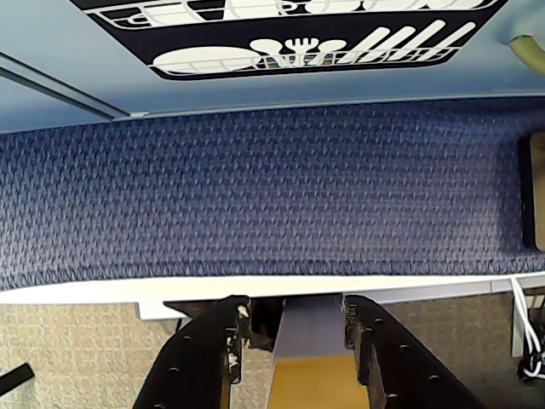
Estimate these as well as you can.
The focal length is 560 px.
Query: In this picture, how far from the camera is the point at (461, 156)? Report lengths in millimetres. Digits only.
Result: 235
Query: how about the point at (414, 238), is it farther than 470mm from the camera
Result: no
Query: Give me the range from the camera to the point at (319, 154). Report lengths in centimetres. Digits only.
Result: 23.4
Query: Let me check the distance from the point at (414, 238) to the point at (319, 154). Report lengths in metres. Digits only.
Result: 0.054
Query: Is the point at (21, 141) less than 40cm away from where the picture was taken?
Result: yes
